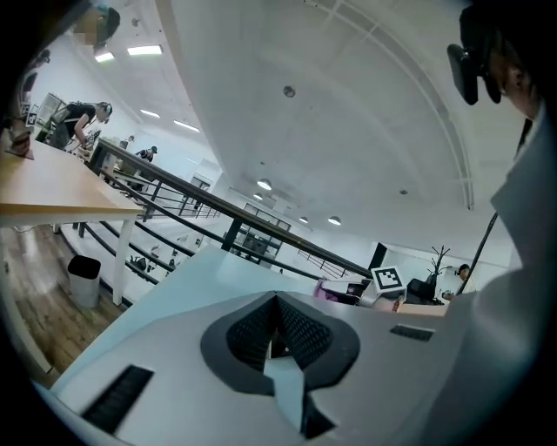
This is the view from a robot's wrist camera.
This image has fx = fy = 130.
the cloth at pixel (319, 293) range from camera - 0.31 m
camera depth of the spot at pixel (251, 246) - 7.45 m
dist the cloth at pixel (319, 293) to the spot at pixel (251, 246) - 7.42 m
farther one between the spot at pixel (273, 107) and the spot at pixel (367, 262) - The spot at pixel (367, 262)
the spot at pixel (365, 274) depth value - 1.14 m
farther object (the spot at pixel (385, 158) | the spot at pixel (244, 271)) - The spot at pixel (385, 158)
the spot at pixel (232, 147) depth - 3.32 m
